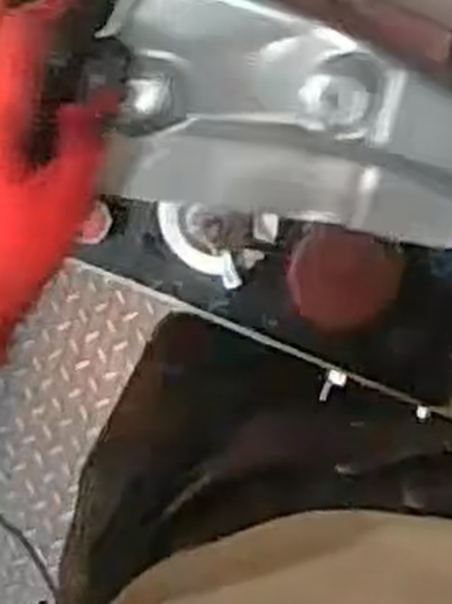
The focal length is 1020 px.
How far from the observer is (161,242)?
58.9 cm

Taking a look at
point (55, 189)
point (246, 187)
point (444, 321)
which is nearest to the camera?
point (55, 189)

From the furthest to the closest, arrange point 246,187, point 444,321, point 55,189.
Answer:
point 444,321 > point 246,187 > point 55,189

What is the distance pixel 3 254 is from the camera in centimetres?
37.6

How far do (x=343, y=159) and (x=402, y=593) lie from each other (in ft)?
0.785

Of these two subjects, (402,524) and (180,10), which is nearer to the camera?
(402,524)

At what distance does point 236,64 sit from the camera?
0.431 metres

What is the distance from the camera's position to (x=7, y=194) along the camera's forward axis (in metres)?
0.369

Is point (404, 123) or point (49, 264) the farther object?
point (404, 123)

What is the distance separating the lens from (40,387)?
1.364 m

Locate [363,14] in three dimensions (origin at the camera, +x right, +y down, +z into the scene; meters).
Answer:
(0.067, -0.139, 0.491)

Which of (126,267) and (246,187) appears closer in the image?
(246,187)

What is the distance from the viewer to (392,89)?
452 millimetres

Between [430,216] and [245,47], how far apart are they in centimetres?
11.4

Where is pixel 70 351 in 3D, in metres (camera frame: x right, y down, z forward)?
(-0.202, 0.066, 1.363)

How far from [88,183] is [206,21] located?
0.087 m

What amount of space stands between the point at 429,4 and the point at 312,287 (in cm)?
16.0

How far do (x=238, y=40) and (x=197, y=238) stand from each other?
5.78 inches

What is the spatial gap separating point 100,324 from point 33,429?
163 millimetres

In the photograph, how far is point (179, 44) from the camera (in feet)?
1.380

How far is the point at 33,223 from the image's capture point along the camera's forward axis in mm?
377

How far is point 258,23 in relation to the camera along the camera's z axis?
1.399 feet

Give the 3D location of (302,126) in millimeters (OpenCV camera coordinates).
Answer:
(34, -77, 448)
